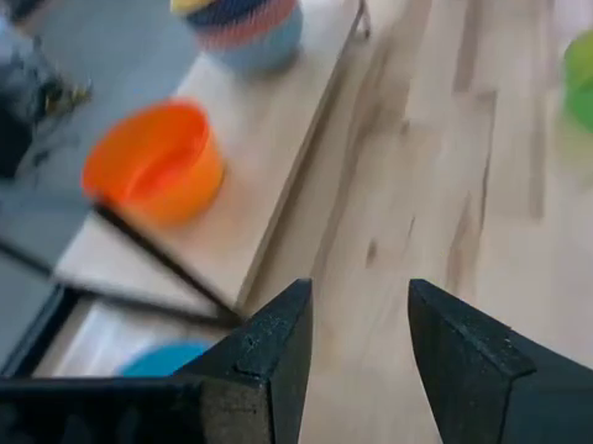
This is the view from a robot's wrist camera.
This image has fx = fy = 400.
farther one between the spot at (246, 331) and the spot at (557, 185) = the spot at (557, 185)
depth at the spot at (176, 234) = 34.9 cm
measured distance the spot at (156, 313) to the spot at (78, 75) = 294.0 cm
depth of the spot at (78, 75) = 276.5 cm
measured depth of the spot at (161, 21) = 287.9 cm
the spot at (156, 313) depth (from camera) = 36.3 cm
